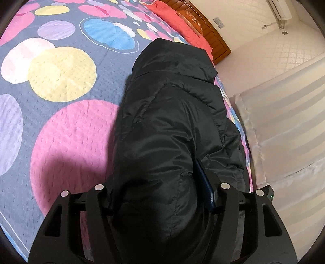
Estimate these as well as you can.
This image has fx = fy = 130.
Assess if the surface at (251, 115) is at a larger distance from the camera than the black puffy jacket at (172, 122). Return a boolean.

true

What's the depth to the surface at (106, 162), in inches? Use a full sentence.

The surface at (106, 162) appears at a camera distance of 4.8 in.

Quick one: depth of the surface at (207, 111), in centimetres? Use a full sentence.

From the lens, the surface at (207, 111) is about 11.4 cm away.

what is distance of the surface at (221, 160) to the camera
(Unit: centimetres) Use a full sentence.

From the lens, the surface at (221, 160) is about 10.7 cm away.

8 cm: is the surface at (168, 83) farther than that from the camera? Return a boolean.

true

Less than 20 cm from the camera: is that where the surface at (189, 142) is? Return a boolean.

true

